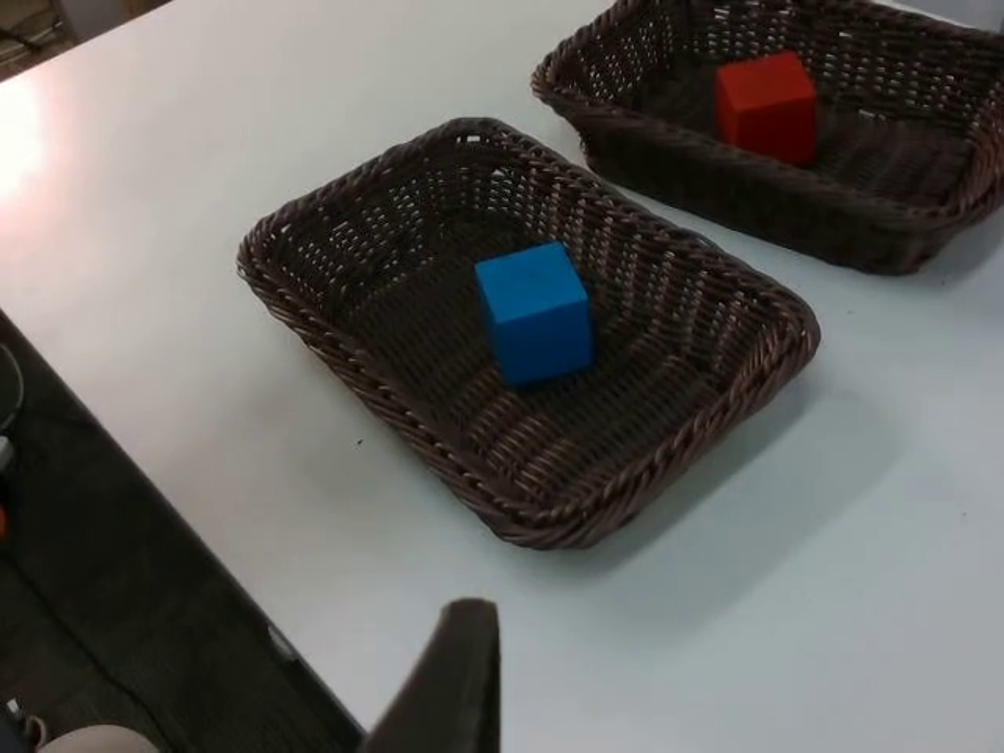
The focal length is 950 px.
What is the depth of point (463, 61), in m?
0.776
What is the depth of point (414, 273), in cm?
59.4
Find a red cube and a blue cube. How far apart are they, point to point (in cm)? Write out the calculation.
Red cube: at (769, 93), depth ≈ 57.4 cm
Blue cube: at (535, 297), depth ≈ 48.9 cm
Offset across the image ≈ 19.3 cm
Depth offset = 57.4 - 48.9 = 8.5 cm
Straight-line distance = √(offset across the image² + depth offset²) = √(19.3² + 8.5²) = 21.1 cm
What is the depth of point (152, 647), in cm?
135.3
